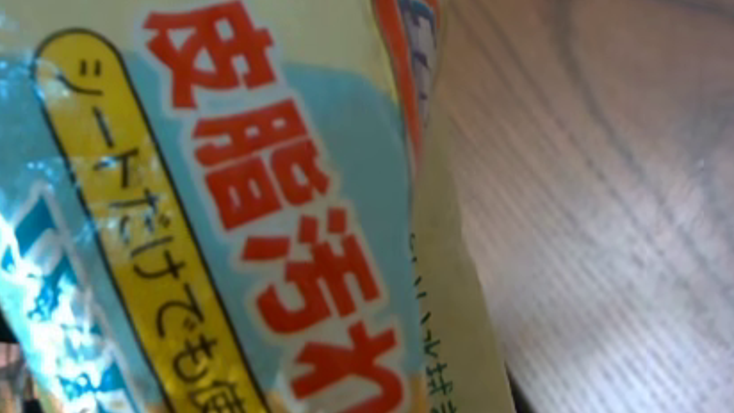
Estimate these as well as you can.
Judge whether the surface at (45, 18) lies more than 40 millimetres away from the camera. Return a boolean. true
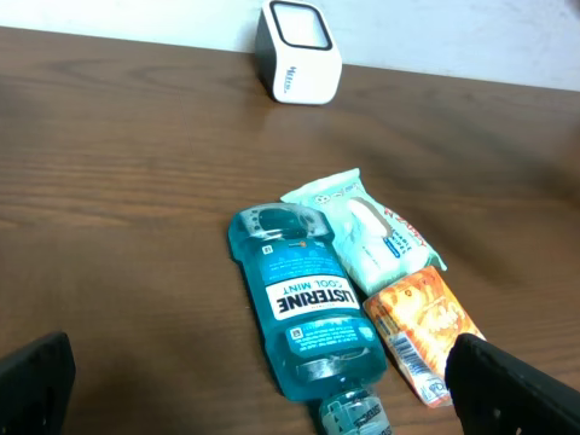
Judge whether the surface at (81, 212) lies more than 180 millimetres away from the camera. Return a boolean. true
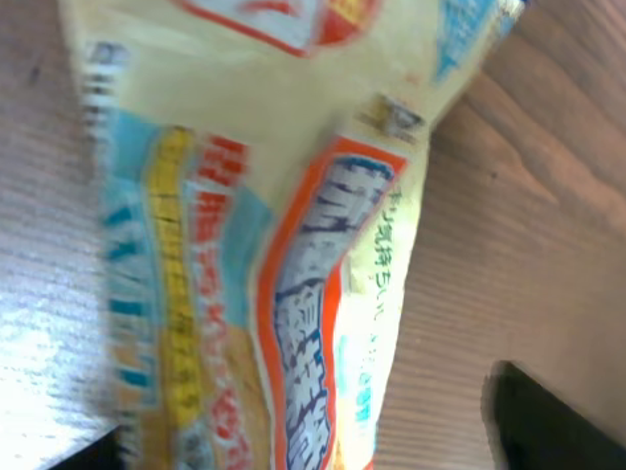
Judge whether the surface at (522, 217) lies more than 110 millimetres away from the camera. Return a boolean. true
